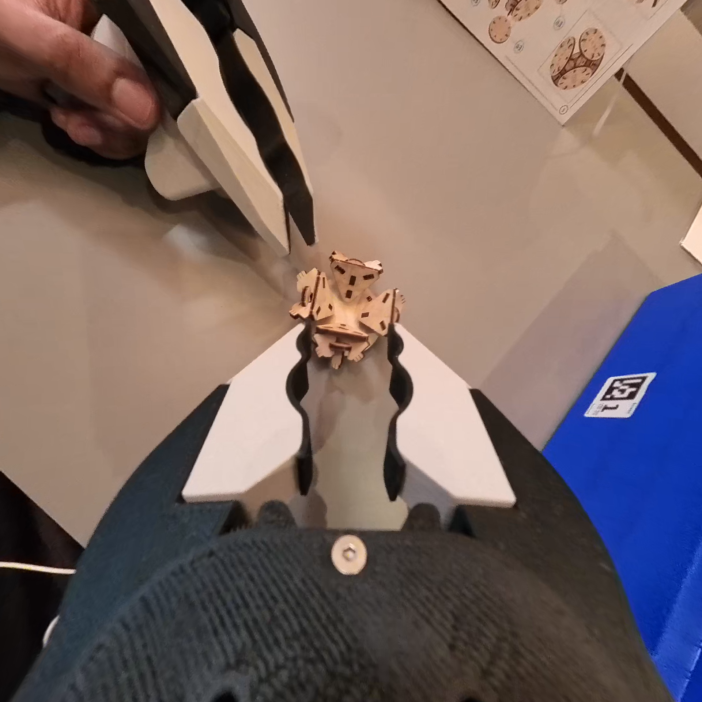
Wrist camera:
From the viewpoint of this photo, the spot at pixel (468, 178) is 241 mm away.
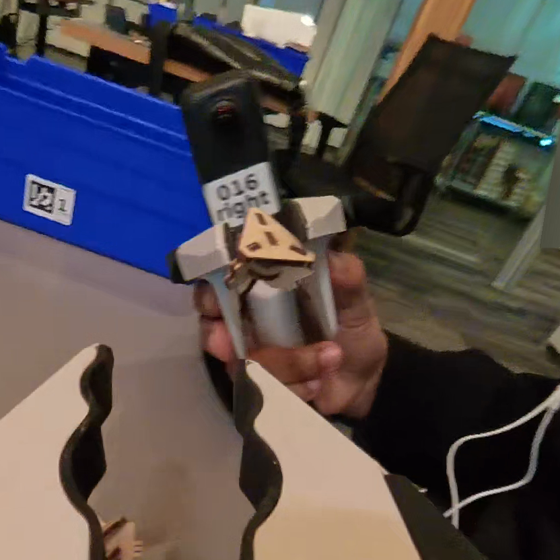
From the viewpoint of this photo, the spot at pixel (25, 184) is 444 mm away.
